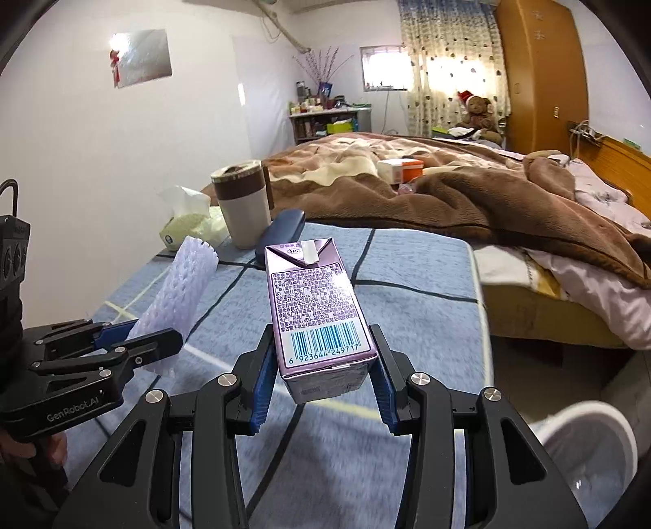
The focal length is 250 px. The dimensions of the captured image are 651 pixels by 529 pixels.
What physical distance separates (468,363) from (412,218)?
403 mm

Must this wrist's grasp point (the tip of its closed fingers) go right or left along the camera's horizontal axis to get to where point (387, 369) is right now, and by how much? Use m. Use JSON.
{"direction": "right", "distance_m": 0.023}

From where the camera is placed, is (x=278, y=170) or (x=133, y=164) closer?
(x=278, y=170)

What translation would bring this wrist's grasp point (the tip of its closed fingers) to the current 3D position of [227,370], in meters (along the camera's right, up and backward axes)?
(-0.093, -0.064, -0.095)

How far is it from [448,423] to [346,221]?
526 millimetres

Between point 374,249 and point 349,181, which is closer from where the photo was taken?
point 374,249

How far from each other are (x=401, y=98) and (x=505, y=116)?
1058 mm

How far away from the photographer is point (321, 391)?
0.102 m

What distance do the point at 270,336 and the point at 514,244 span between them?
0.622m

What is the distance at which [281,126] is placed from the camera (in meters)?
2.060

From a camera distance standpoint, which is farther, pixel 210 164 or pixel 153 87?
pixel 210 164

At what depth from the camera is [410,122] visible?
2.049 metres

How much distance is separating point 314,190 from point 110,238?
1091 millimetres

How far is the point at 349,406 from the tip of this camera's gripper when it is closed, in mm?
96

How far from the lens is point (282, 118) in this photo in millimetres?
2037

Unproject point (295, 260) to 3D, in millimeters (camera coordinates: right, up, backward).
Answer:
(-11, 5, -118)

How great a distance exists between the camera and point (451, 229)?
0.519m

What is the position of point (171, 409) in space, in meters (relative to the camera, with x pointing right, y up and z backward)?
(-0.049, -0.046, -0.062)

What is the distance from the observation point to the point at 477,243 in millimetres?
512

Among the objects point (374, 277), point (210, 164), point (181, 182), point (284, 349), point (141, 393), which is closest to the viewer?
point (284, 349)

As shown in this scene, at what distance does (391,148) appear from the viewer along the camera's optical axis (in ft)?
3.768

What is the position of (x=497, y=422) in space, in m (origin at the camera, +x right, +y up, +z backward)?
(0.052, -0.045, -0.050)

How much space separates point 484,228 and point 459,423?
22.74 inches

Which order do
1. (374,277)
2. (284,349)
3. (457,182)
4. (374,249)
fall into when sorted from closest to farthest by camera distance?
1. (284,349)
2. (374,277)
3. (374,249)
4. (457,182)

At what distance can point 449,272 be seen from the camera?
29.7 centimetres

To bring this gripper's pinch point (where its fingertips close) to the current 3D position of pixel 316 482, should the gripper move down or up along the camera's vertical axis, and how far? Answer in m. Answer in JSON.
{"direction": "down", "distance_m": 0.119}

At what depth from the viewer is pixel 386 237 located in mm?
378
